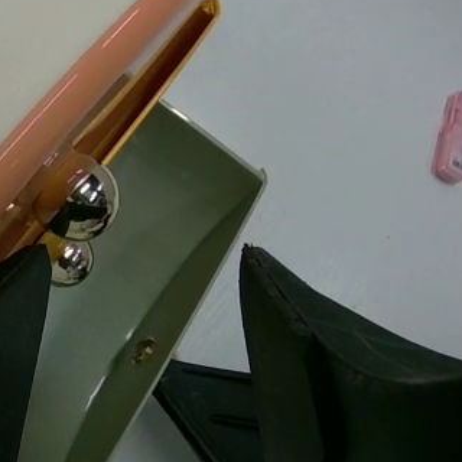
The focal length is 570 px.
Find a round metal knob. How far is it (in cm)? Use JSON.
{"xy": [87, 212], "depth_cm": 12.8}
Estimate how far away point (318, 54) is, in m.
0.46
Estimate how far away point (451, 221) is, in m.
0.46
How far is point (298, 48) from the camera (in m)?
0.46
